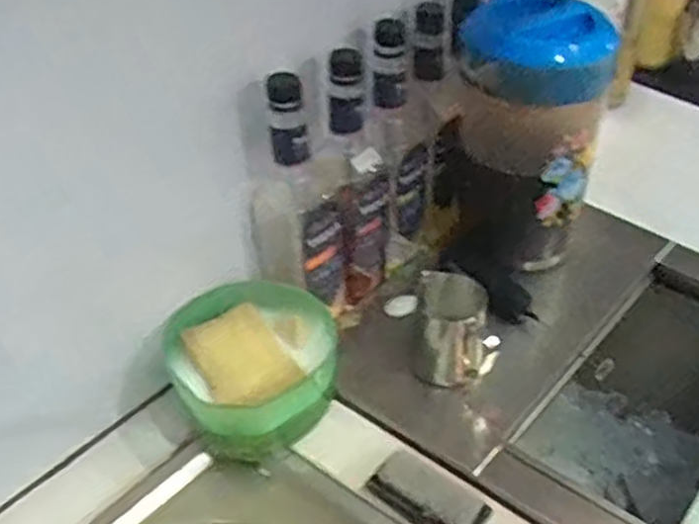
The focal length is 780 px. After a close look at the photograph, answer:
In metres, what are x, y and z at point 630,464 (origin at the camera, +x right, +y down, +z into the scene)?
(0.369, 0.266, 0.978)

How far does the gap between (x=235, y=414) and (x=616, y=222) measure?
53.4 cm

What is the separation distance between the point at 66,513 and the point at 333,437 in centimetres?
23.0

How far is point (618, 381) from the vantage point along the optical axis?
3.179 ft

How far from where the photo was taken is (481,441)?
0.728 meters

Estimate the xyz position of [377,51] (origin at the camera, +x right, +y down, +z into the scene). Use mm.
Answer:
(29, -201, 776)

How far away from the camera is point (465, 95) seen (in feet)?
2.565

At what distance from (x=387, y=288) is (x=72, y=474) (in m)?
0.368

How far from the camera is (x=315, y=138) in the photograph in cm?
76.5

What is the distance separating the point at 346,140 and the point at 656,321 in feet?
1.432

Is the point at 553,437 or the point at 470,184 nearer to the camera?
the point at 470,184

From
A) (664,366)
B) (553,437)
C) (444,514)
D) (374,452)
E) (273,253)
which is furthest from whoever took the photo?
(553,437)

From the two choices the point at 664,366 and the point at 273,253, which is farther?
the point at 664,366

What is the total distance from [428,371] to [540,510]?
0.178m

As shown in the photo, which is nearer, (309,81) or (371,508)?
(371,508)

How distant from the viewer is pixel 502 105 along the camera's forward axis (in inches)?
29.69

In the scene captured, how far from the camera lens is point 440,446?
708 mm

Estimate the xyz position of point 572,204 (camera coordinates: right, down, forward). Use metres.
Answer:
(0.237, -0.062, 0.818)

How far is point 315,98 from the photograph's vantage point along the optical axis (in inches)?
29.71

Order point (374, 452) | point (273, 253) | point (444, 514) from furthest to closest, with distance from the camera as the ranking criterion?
1. point (273, 253)
2. point (374, 452)
3. point (444, 514)

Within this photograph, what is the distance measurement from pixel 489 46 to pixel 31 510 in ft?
1.992

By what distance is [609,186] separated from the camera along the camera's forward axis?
3.901 ft

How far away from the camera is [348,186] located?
30.46 inches
